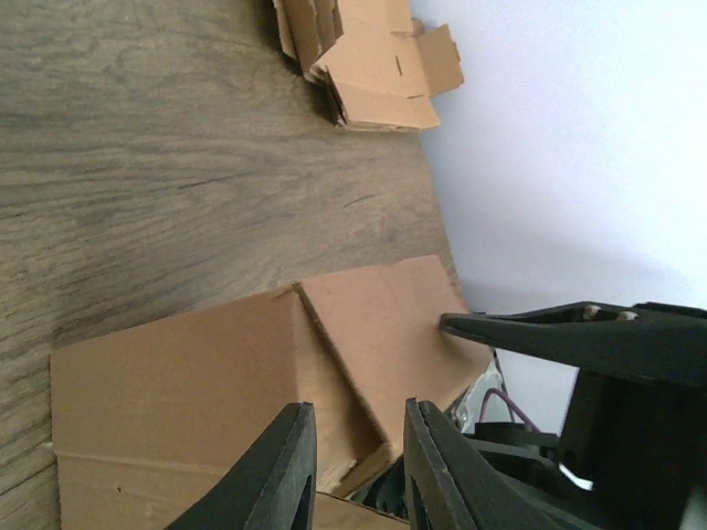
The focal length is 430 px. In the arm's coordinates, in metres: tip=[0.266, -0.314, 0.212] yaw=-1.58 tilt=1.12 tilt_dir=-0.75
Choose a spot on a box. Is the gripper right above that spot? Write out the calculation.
Box: at (160, 402)
Going straight down, the gripper lands at: (203, 420)
Error right in the image ≈ -0.004 m
Error up in the image ≈ 0.005 m
Image right, in the arm's axes = (cos(yaw), sin(yaw)) = (cos(-1.58), sin(-1.58)) = (-0.009, -1.000)
Image up, in the arm's axes = (-sin(yaw), cos(yaw)) = (1.000, -0.009)
Move = error right × image right + error up × image up = -0.004 × (-0.009, -1.000) + 0.005 × (1.000, -0.009) = (0.005, 0.004) m
Target = tip + move = (0.266, -0.314) + (0.005, 0.004) = (0.271, -0.310) m
Length of the move = √(0.005² + 0.004²) = 0.006 m
Lined up (within 0.02 m)? 0.006 < 0.02, so yes
